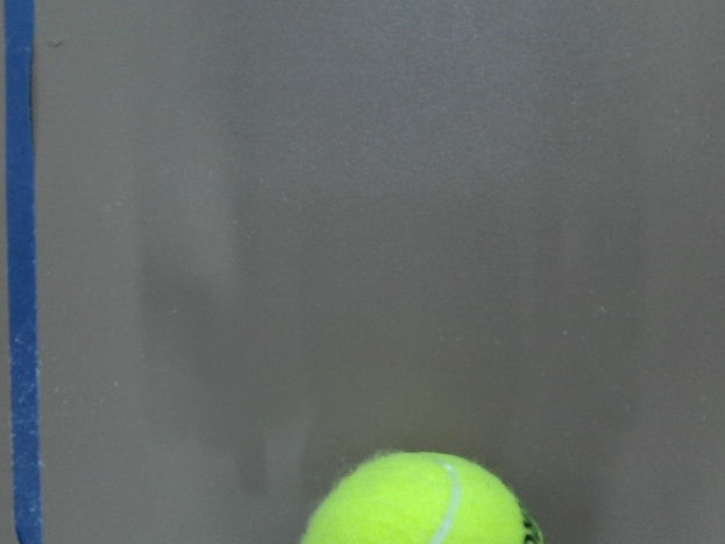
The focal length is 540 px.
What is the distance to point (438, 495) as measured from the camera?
0.133 meters

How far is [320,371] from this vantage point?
0.177m

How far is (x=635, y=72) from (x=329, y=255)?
0.109 metres

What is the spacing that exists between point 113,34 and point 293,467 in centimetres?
15.3

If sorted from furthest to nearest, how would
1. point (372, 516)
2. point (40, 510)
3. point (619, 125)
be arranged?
point (40, 510)
point (619, 125)
point (372, 516)

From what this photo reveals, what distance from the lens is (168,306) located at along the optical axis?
0.179m

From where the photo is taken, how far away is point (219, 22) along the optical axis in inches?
6.67

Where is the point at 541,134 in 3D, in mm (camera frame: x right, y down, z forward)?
(55, -42, 166)

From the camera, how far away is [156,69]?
172mm

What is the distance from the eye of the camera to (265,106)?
17.1 centimetres

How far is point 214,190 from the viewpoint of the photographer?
17.4 centimetres

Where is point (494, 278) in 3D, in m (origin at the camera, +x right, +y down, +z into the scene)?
(0.042, 0.002, 0.171)

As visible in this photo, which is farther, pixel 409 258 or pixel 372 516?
pixel 409 258

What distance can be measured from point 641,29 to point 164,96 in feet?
0.489

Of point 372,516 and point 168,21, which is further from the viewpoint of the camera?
point 168,21

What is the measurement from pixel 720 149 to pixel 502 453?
0.116 m

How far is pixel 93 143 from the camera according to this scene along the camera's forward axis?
0.576ft

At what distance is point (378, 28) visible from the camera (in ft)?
0.545

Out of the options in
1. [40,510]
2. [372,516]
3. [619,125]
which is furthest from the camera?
[40,510]

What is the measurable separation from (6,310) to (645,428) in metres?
0.216

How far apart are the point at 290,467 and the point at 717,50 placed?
0.187m

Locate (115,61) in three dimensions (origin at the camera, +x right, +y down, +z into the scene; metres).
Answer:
(-0.079, -0.068, 0.173)
